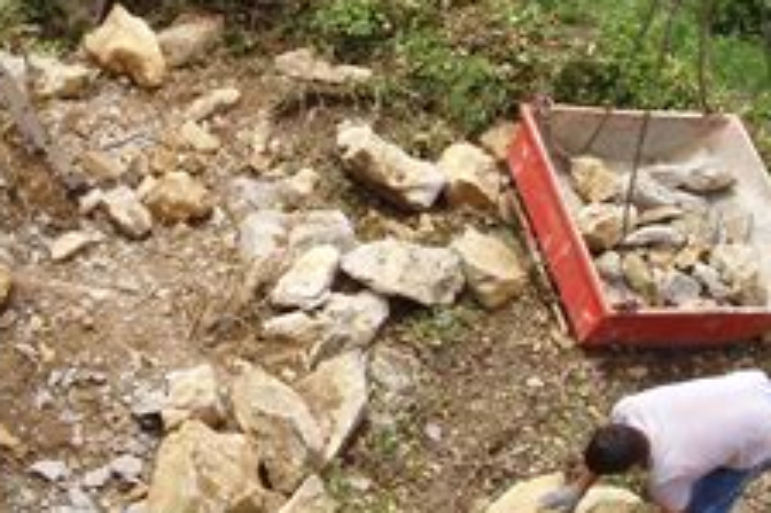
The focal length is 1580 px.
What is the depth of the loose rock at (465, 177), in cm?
502.3
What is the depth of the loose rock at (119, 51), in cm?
542.6
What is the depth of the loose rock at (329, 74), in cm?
532.0
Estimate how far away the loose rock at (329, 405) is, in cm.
419.1
